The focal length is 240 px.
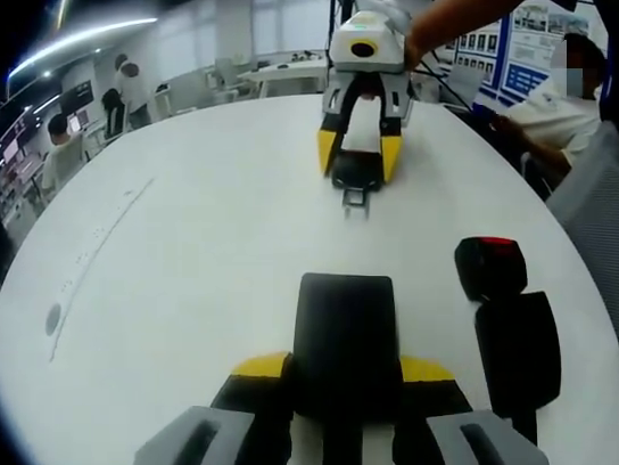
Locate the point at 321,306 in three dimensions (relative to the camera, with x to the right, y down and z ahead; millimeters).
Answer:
(5, 33, 105)

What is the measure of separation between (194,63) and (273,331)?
517.4 centimetres

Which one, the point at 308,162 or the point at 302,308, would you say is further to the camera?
the point at 308,162

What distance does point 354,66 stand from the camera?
0.723ft

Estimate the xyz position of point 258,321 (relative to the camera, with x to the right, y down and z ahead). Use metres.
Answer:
(-0.032, 0.055, 0.140)

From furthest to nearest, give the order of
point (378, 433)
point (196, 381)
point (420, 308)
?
1. point (420, 308)
2. point (196, 381)
3. point (378, 433)

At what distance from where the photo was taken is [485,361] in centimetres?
9.7

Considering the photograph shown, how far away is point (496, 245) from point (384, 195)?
119 millimetres

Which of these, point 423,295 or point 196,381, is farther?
point 423,295

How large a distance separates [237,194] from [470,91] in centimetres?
116.0

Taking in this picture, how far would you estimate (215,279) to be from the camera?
0.542ft

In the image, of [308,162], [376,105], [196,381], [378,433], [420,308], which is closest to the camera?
[378,433]

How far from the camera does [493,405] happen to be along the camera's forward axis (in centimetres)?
7.6

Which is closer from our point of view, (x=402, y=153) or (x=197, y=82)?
(x=402, y=153)

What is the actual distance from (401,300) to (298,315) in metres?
0.074

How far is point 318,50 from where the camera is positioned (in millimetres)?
3305

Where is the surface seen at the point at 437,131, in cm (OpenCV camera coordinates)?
(22.7, -18.8, 36.5)

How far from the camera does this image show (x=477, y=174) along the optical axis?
0.832ft

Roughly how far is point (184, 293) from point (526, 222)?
0.336 m

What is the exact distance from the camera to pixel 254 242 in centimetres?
19.0

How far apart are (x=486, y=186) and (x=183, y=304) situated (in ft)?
1.109

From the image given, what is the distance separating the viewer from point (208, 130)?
0.428 m

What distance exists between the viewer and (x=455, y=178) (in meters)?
0.246
